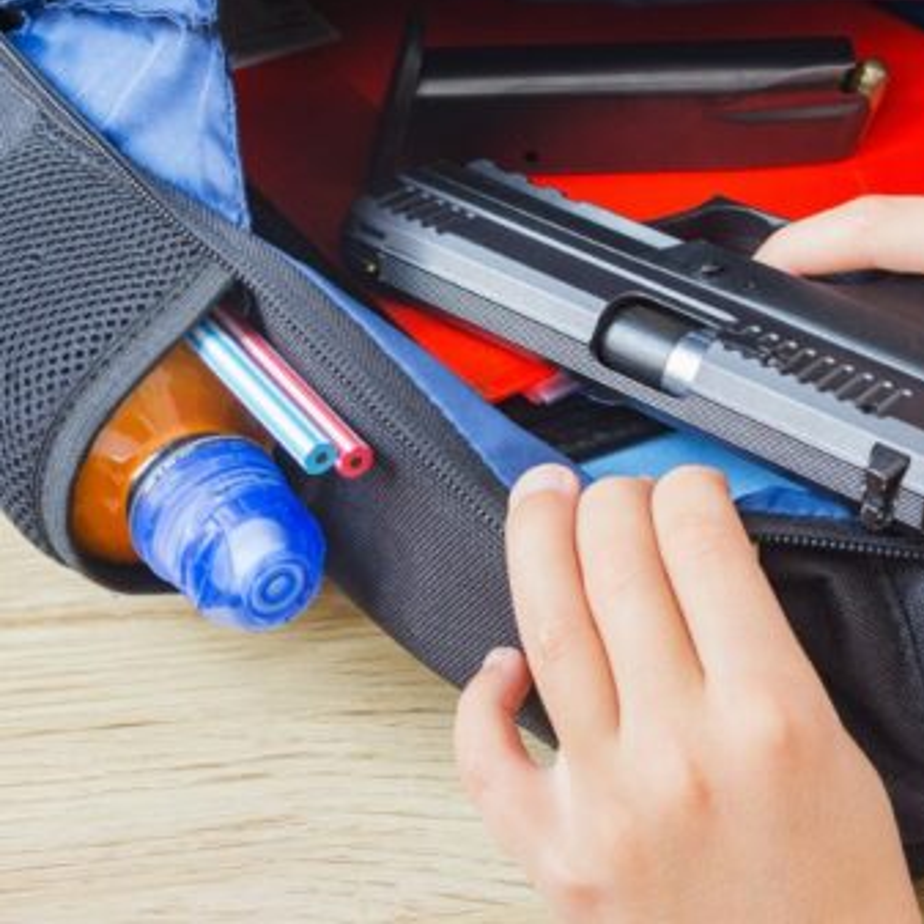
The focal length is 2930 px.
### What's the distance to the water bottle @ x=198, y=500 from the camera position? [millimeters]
650 millimeters

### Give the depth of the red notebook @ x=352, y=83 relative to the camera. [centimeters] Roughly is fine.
80 centimeters

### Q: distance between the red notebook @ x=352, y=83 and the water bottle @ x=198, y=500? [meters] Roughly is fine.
0.18 meters

